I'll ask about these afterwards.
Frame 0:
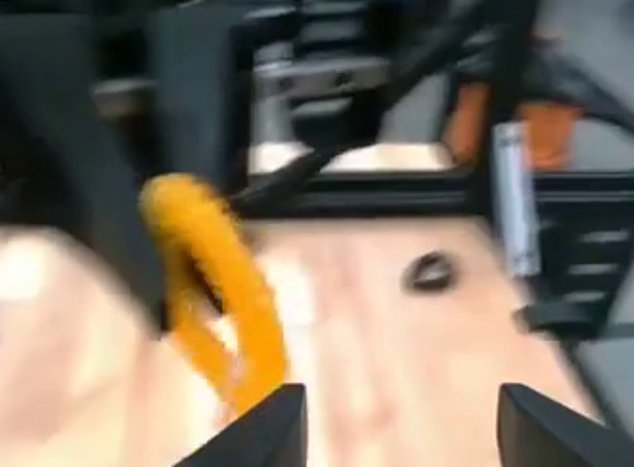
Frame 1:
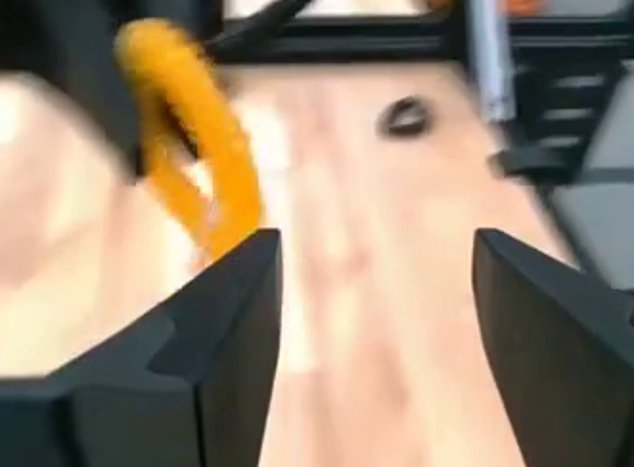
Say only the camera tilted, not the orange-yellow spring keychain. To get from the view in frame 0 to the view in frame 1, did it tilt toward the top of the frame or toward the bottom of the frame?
toward the bottom of the frame
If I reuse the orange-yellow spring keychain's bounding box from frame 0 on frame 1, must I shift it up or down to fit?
up
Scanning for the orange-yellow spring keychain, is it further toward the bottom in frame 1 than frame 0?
no
